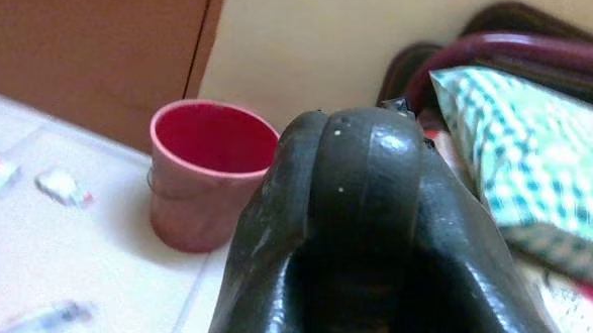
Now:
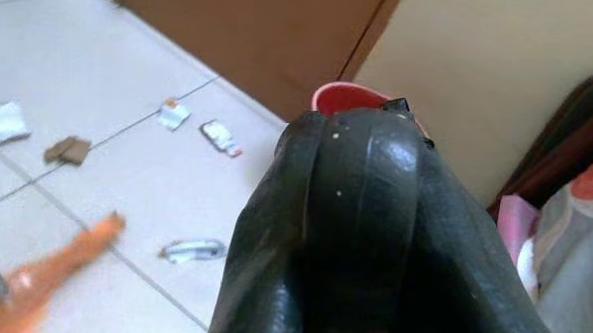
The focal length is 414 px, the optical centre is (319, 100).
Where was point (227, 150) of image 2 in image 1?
[74, 199]
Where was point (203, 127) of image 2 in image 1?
[38, 179]
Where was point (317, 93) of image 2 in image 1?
[156, 117]
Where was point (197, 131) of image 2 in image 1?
[31, 186]
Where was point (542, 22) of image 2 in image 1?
[350, 11]
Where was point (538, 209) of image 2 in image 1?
hidden
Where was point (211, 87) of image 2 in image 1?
[41, 133]
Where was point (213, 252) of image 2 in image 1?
[64, 315]
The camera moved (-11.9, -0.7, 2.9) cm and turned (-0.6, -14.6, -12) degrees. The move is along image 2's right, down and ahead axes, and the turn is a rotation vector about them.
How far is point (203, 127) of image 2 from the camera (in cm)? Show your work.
Same point in image 1: (38, 179)
Lens distortion: small
Without the rotation = (38, 179) rotated by (0.6, 14.6, 12) degrees = (163, 123)
Disparity in x = 163 - 203 = -40 px
Pixels from centre = 163 - 319 = -156 px
Depth = (focal length * move right - pixels from centre * move ahead) / disparity = (414 * (-11.9) - (-156) * 2.9) / (-40) = (-4926.6 - (-452.4)) / (-40) = -4474.2 / (-40) = 111.9 cm
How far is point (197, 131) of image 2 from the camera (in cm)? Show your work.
Same point in image 1: (31, 186)
Lens distortion: small
Without the rotation = (31, 186) rotated by (0.6, 14.6, 12) degrees = (157, 127)
Disparity in x = 157 - 197 = -40 px
Pixels from centre = 157 - 319 = -162 px
Depth = (focal length * move right - pixels from centre * move ahead) / disparity = (414 * (-11.9) - (-162) * 2.9) / (-40) = (-4926.6 - (-469.8)) / (-40) = -4456.8 / (-40) = 111.4 cm
